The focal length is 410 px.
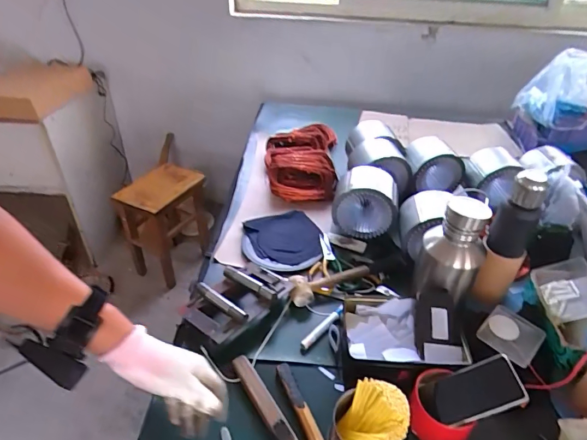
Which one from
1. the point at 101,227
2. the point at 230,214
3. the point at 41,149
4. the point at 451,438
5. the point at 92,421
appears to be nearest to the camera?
the point at 451,438

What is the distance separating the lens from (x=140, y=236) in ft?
6.20

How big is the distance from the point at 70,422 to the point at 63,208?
36.36 inches

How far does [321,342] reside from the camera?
2.549 ft

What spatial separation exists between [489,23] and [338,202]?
1329 millimetres

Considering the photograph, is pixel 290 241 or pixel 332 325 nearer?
pixel 332 325

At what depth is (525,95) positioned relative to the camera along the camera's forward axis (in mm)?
1433

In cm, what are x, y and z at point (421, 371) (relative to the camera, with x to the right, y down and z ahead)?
(21.4, 25.3, 68.4)

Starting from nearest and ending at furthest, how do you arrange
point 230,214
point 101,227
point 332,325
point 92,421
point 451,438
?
point 451,438 → point 332,325 → point 230,214 → point 92,421 → point 101,227

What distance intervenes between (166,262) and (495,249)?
4.836 feet

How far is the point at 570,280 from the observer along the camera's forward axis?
820mm

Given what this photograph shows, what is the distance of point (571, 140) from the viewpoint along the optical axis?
136.8 centimetres

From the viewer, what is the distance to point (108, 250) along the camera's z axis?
1.91 meters

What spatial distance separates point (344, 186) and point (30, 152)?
1425 mm

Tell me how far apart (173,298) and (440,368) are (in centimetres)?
137.3

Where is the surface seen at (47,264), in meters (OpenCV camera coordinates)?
(-0.265, 0.048, 0.450)

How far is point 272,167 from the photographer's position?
46.98 inches

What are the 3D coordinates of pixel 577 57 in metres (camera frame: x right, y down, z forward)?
(0.908, -0.520, 1.301)

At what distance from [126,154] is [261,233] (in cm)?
147.9

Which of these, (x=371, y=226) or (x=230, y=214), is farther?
(x=230, y=214)

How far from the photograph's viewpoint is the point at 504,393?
24.02 inches

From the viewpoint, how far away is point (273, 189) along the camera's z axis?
1.13 meters

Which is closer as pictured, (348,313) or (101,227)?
(348,313)
